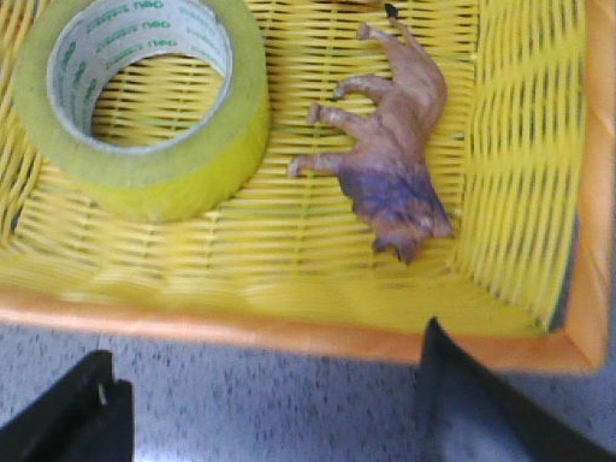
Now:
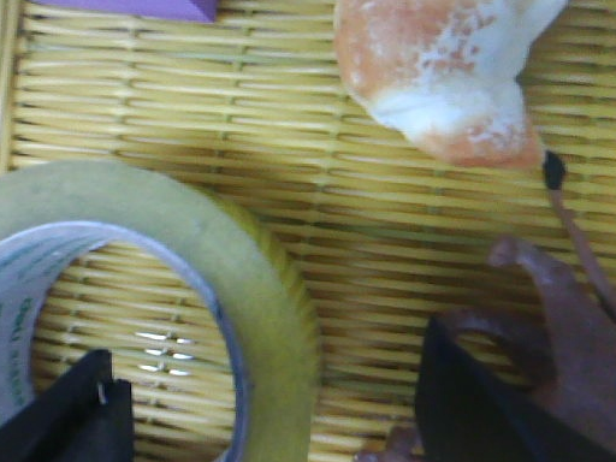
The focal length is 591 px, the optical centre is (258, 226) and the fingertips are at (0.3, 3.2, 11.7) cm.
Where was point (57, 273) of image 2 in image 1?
[110, 75]
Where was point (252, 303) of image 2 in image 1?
[233, 16]
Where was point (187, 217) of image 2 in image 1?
out of view
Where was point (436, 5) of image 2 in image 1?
out of view
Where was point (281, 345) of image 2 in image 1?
[249, 34]
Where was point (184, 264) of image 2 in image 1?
[198, 1]
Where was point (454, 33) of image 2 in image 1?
out of view
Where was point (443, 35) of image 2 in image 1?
out of view
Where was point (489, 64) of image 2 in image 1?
out of view
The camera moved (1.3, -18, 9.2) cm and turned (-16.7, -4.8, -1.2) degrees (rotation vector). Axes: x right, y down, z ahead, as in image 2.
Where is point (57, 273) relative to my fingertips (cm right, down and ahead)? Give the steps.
Match in image 1: (110, 75)
Lens distortion: small
With the camera's turn undone = (110, 75) rotated by (16.7, 4.8, 1.2) degrees = (152, -128)
Disparity in y = -128 - 273 = -401 px
Pixels from centre = -128 - 226 = -354 px
Depth = (focal length * move down - pixels from centre * move ahead) / disparity = (591 * (-18) - (-354) * 9.2) / (-401) = (-10638 - (-3256.8)) / (-401) = -7381.2 / (-401) = 18.4 cm
Right of the camera = (x - centre x) * depth / focal length = (57 - 258) * 18.4 / 591 = -6.3 cm
Down from the camera = (y - centre y) * depth / focal length = (273 - 226) * 18.4 / 591 = 1.5 cm
From the fingertips = (right, down, depth) - fingertips = (-6.3, 1.5, 18.4) - (0.3, 3.2, 11.7) = (-6.6, -1.7, 6.7) cm
Would closing now pinch that exact spot? no
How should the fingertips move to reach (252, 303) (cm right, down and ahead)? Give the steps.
Match in image 1: (233, 16)
Lens distortion: small
With the camera's turn undone = (233, 16) rotated by (16.7, 4.8, 1.2) degrees = (290, -208)
Disparity in y = -208 - 303 = -511 px
Pixels from centre = -208 - 226 = -434 px
Depth = (focal length * move down - pixels from centre * move ahead) / disparity = (591 * (-18) - (-434) * 9.2) / (-511) = (-10638 - (-3992.8)) / (-511) = -6645.2 / (-511) = 13.0 cm
Right of the camera = (x - centre x) * depth / focal length = (252 - 258) * 13.0 / 591 = -0.1 cm
Down from the camera = (y - centre y) * depth / focal length = (303 - 226) * 13.0 / 591 = 1.7 cm
From the fingertips = (right, down, depth) - fingertips = (-0.1, 1.7, 13.0) - (0.3, 3.2, 11.7) = (-0.4, -1.5, 1.3) cm
Would closing now pinch that exact spot? no
